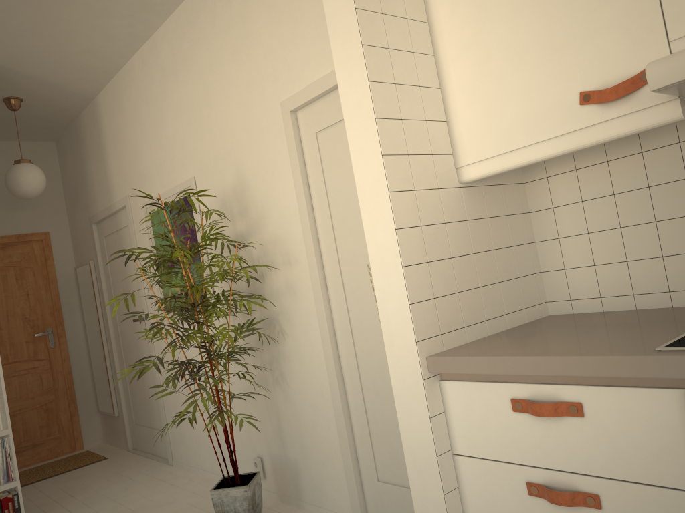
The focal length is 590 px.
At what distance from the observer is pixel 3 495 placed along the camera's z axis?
11.2 ft

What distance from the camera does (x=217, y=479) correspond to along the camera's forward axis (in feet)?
12.5

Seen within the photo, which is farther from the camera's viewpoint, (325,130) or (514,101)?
(325,130)

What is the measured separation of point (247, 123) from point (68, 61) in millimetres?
1727

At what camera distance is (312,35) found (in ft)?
8.55

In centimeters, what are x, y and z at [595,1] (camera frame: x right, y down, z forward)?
(57, -56, 133)

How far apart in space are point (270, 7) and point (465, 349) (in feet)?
6.66

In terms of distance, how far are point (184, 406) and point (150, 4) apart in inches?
102

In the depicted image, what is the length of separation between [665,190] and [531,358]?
0.68 m

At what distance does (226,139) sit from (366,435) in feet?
5.68

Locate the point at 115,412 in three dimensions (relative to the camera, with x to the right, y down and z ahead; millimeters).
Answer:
(-1963, 1388, 5128)

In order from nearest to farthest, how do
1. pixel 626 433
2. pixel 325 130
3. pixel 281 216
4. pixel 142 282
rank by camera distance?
1. pixel 626 433
2. pixel 325 130
3. pixel 281 216
4. pixel 142 282

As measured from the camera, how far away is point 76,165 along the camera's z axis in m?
5.27

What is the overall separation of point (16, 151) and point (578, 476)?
563cm

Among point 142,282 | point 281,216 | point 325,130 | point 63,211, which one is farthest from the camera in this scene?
point 63,211

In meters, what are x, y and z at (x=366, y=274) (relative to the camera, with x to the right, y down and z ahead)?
(0.11, 0.10, 2.57)

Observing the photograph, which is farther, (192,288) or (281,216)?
(281,216)

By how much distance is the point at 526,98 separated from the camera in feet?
4.88

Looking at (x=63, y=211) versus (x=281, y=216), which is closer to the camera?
(x=281, y=216)

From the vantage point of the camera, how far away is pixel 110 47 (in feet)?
12.8

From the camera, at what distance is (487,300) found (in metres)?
1.69

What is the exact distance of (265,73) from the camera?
2908 mm

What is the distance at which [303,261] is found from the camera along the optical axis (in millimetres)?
2848
